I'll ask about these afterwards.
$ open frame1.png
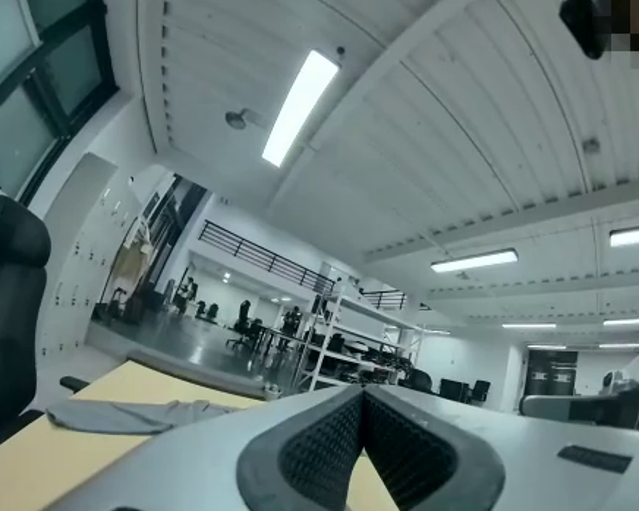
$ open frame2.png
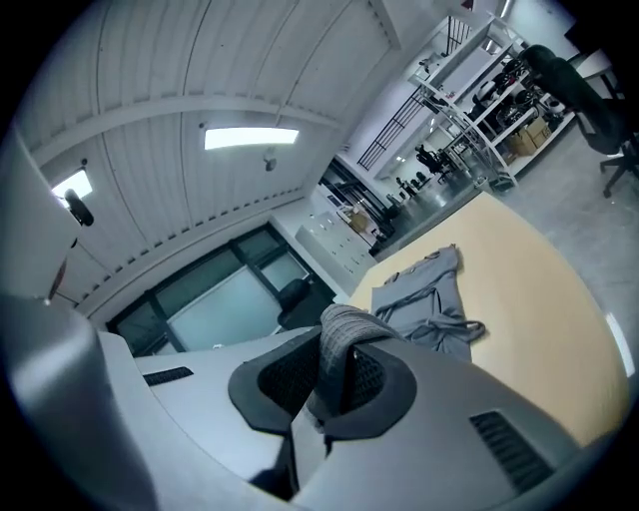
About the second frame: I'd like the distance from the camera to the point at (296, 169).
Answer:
2.88 m.
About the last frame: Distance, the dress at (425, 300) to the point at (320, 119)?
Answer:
2.70 m.
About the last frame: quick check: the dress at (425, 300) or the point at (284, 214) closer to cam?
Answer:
The dress at (425, 300).
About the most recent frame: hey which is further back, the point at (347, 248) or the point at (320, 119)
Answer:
The point at (347, 248).
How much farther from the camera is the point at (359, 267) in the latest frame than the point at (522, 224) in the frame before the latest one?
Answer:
1.13 m.
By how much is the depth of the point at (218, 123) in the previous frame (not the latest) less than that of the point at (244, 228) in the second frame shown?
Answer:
0.41 m.
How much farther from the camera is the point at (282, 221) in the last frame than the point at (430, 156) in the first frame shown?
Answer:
1.28 m.
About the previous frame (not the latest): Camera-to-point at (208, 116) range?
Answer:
2.22 m.
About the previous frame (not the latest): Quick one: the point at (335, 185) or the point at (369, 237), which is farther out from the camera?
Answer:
The point at (369, 237).
